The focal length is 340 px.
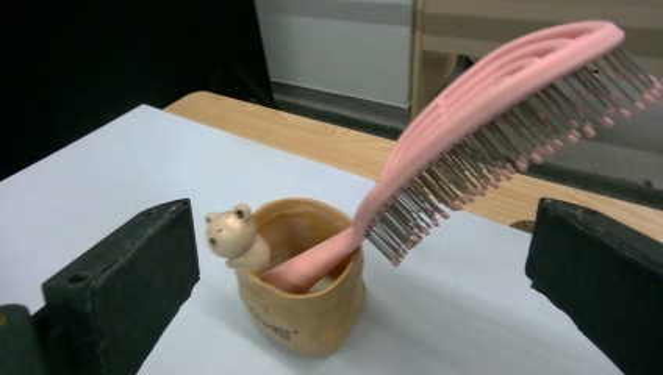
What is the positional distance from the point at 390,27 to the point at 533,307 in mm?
1246

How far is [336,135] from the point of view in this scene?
17.47 inches

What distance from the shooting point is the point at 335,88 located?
5.157 ft

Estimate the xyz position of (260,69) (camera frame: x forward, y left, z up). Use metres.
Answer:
(1.466, 0.304, 0.509)

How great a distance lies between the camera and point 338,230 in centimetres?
21.6

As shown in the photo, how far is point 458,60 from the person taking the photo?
181.5 centimetres

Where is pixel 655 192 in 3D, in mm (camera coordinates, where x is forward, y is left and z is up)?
(1099, -1057, -19)

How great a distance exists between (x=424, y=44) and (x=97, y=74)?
1.195 metres

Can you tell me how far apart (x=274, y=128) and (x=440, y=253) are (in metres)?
0.291

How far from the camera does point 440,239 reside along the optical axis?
0.922 ft

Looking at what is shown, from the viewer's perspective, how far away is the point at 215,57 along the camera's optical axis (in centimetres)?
150.2

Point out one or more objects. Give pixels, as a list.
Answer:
- pink hairbrush (501, 100)

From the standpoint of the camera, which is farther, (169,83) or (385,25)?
(169,83)

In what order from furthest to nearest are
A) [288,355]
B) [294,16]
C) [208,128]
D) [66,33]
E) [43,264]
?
[294,16], [66,33], [208,128], [43,264], [288,355]

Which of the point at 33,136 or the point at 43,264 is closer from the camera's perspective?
the point at 43,264

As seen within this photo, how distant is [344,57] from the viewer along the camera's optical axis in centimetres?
143.8

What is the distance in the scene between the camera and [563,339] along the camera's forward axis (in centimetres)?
21.4

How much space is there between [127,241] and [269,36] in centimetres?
167.7
